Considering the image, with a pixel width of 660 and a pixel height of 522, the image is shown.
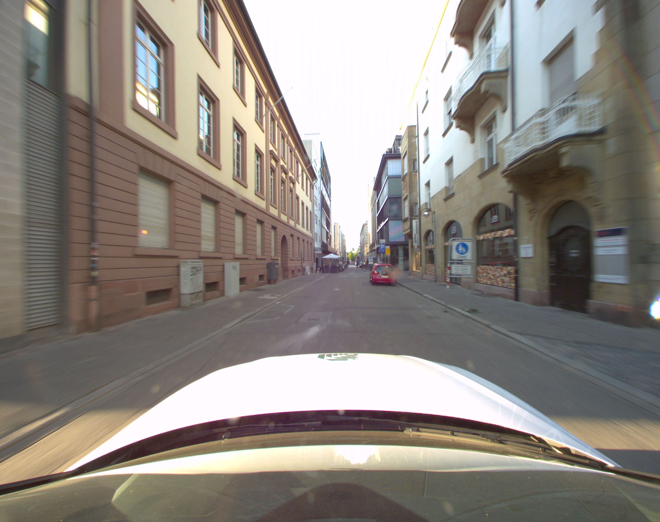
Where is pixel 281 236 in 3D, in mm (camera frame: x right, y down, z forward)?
(-4239, -1796, 19691)

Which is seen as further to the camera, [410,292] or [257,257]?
[257,257]

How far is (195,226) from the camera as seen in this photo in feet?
29.3

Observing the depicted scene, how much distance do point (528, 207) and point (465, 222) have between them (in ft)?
14.9

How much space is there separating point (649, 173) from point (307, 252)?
2872 centimetres

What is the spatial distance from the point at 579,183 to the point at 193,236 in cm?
1147

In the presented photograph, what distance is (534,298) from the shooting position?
771 centimetres

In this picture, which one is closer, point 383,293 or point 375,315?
point 375,315

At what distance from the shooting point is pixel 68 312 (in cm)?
498

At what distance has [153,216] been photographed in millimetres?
7327

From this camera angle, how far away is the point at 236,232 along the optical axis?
1259 centimetres

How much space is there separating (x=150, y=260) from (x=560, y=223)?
1195 cm

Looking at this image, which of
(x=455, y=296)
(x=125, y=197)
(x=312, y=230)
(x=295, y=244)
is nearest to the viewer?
(x=125, y=197)

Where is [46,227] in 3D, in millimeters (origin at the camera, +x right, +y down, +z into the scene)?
(-5537, -614, 4744)

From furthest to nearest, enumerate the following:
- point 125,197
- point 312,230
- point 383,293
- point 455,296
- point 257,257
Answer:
point 312,230 > point 257,257 > point 383,293 > point 455,296 > point 125,197

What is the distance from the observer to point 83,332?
5.08m

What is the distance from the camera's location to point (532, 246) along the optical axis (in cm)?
780

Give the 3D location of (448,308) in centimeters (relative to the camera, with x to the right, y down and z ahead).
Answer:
(387, 162, 837)

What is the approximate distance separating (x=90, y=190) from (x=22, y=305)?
94.8 inches

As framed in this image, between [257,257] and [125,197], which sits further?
[257,257]

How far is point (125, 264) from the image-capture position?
6126 mm

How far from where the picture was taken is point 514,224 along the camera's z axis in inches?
330

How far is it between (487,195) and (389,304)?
624 cm
